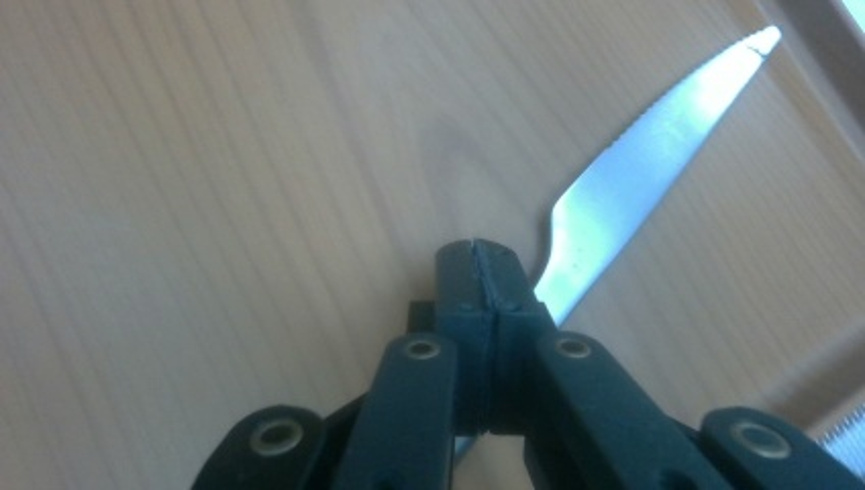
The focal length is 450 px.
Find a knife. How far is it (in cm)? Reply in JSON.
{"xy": [655, 154], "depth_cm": 13.0}
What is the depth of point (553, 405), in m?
0.06
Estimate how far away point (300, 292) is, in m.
0.11
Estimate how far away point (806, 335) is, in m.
0.13
